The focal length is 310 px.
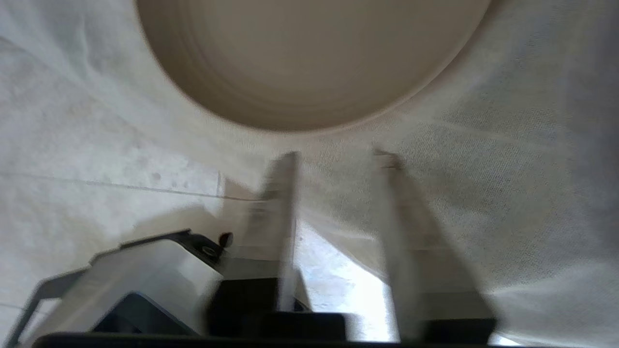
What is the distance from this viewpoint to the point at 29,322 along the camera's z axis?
1.712 feet

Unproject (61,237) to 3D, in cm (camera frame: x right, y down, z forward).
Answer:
(-63.4, 15.5, 78.1)

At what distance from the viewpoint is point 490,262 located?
0.537 ft

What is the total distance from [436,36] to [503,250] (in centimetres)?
11.5

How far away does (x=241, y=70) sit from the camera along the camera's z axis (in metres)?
0.187

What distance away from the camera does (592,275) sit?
136 mm

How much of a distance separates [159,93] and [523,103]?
8.65 inches

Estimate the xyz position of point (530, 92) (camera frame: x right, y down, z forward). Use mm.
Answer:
(105, -40, 148)

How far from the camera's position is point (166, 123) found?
22.4cm

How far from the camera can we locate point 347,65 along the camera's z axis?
172mm

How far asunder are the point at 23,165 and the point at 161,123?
2.870 ft

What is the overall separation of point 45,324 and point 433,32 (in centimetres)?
66.8

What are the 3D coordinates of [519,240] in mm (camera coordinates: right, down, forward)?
(103, 32, 154)

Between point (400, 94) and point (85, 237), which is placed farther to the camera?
point (85, 237)

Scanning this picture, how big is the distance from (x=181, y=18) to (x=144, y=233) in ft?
2.220

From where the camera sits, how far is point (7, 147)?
2.708 feet

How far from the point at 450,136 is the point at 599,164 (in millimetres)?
61

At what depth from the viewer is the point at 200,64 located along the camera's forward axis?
0.607 ft

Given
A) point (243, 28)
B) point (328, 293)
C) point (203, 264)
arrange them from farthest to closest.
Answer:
1. point (328, 293)
2. point (203, 264)
3. point (243, 28)

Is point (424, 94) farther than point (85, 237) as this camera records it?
No

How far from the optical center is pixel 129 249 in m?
0.472

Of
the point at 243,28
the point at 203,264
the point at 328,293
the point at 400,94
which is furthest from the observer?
the point at 328,293

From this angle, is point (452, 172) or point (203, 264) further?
point (203, 264)
